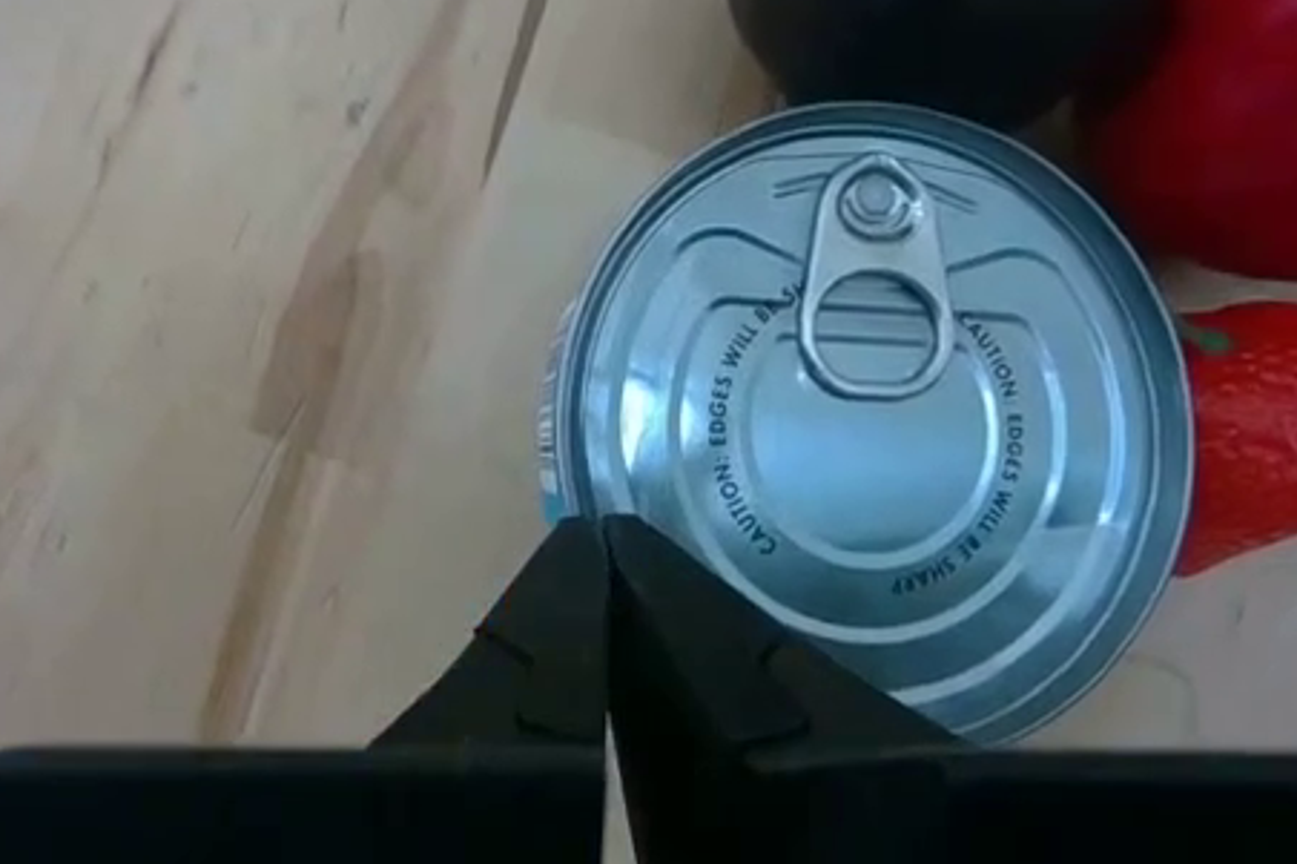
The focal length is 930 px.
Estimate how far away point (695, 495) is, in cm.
11.4
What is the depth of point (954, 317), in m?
0.12
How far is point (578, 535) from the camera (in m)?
0.10
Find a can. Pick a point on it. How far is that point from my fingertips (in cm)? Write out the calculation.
Where the fingertips would meet: at (604, 550), depth: about 11.0 cm
Can: at (865, 383), depth: about 11.6 cm
Forward = object depth - fingertip depth = 11.6 - 11.0 = 0.6 cm
Right of the fingertips: about 3.3 cm
Down from the fingertips: about -2.0 cm
Total distance = sqrt(forward^2 + right^2 + down^2) = sqrt(0.6^2 + 3.3^2 + (-2.0)^2) = 3.9 cm
